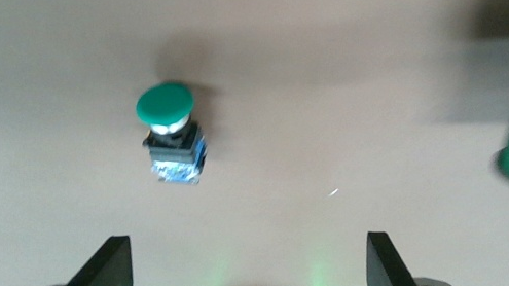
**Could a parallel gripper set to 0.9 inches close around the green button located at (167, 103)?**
no

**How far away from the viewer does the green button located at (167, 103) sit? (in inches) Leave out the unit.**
10.6

